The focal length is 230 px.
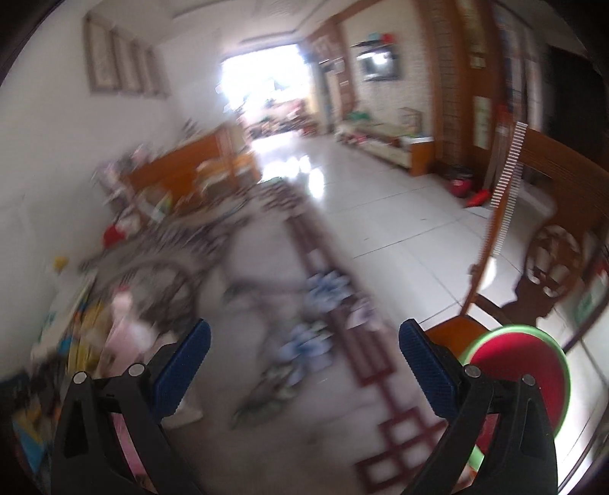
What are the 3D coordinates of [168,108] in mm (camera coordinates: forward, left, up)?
(2137, 1711, 1862)

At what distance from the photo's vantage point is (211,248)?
44.9 cm

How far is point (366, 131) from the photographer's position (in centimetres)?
275.3

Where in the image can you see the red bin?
(521, 361)

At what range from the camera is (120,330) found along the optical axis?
0.18m

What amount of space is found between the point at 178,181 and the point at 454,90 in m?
2.31

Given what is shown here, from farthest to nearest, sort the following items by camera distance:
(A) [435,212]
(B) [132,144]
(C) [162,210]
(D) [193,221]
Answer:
(A) [435,212] > (B) [132,144] > (C) [162,210] > (D) [193,221]

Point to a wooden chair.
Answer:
(571, 206)

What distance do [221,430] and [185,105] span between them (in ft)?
12.60

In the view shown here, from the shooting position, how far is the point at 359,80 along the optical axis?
2837 millimetres

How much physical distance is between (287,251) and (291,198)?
205mm

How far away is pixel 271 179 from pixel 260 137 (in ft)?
15.48

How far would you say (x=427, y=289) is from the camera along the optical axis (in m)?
1.15

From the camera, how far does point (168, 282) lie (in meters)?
0.39

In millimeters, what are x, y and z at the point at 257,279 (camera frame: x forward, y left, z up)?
(351, 72, -35)

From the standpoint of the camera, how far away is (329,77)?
3560 millimetres

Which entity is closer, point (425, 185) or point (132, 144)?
point (132, 144)

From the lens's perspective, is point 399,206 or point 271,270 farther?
point 399,206

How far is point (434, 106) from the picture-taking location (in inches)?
68.89
